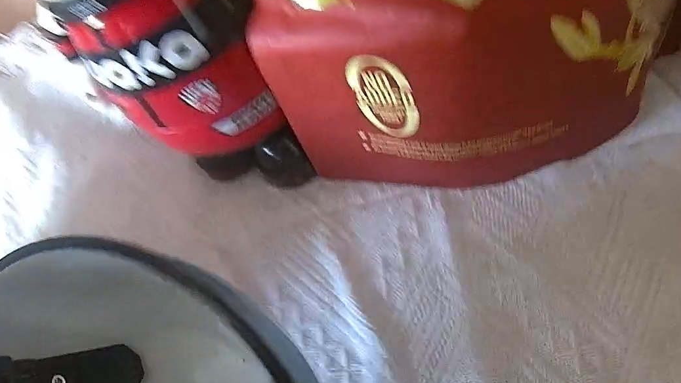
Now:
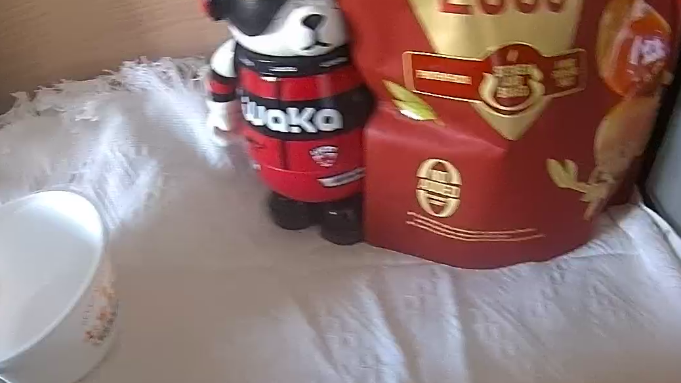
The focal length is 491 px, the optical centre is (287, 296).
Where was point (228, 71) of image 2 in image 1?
[57, 28]
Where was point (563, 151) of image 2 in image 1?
[573, 1]
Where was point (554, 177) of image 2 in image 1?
[565, 45]
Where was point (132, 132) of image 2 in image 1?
[21, 120]
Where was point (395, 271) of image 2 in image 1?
[365, 214]
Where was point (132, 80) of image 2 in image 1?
[3, 62]
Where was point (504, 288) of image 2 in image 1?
[524, 212]
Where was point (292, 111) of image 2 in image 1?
[130, 57]
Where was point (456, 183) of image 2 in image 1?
[406, 88]
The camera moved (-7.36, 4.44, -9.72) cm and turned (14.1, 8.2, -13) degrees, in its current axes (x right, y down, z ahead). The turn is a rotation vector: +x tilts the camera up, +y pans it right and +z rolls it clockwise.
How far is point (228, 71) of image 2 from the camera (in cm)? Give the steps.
Match in image 1: (57, 28)
Lens distortion: too large to triangulate
Depth by eye: about 30.7 cm
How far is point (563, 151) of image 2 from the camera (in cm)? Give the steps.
Match in image 1: (573, 1)
Lens distortion: too large to triangulate
Depth by eye: about 25.9 cm
